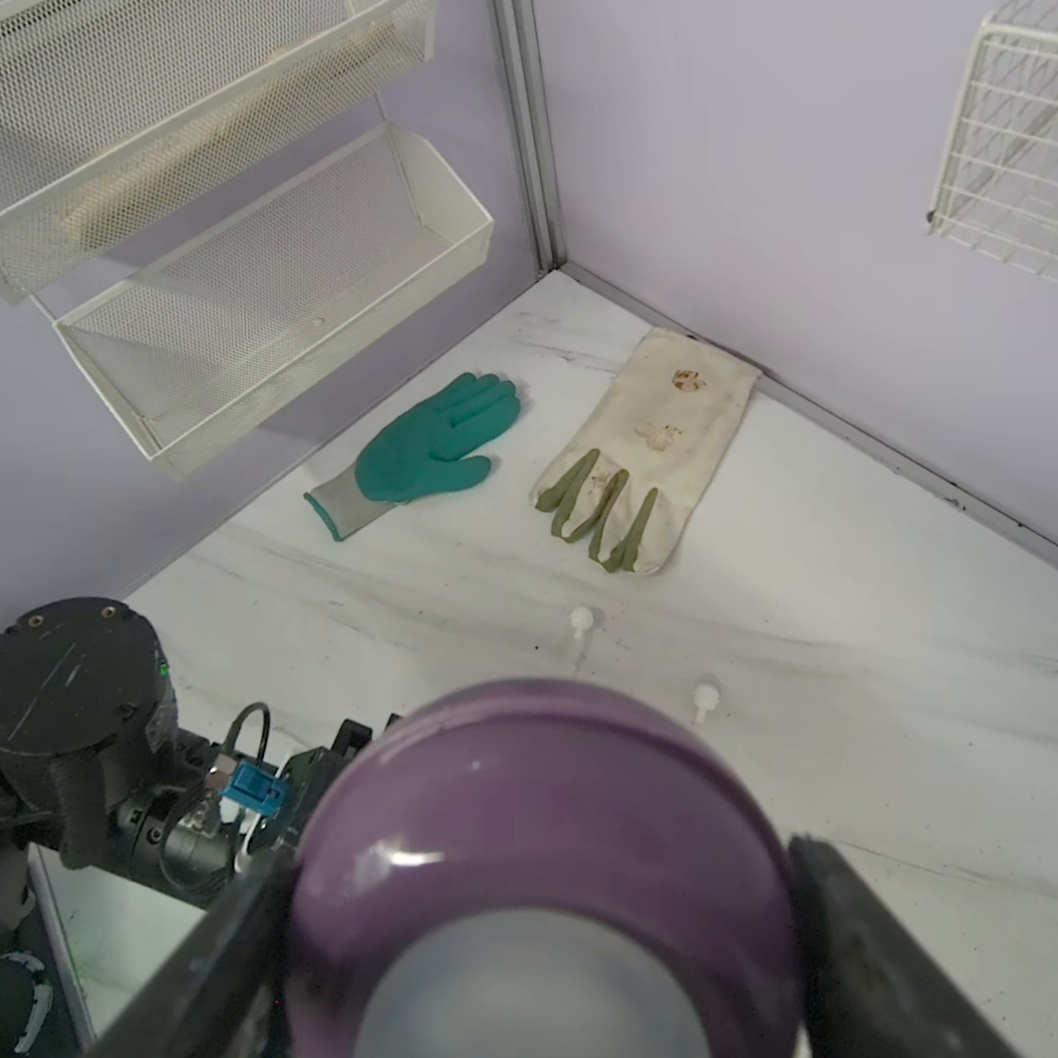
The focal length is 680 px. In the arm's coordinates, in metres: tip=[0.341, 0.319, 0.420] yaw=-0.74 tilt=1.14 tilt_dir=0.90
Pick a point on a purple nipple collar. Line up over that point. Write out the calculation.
Purple nipple collar: at (542, 851)
Where the gripper would land: (541, 886)
Error right in the image ≈ 0.003 m
Error up in the image ≈ -0.002 m
Image right, in the arm's axes = (cos(yaw), sin(yaw)) = (cos(-0.74), sin(-0.74)) = (0.738, -0.674)
Image up, in the arm's axes = (-sin(yaw), cos(yaw)) = (0.674, 0.738)
Move = error right × image right + error up × image up = 0.003 × (0.738, -0.674) + (-0.002) × (0.674, 0.738) = (0.001, -0.003) m
New position = tip + move = (0.341, 0.319) + (0.001, -0.003) = (0.342, 0.316) m
Length of the move = √(0.001² + (-0.003)²) = 0.003 m
Lined up to begin with (within 0.02 m)? 0.003 < 0.02, so yes
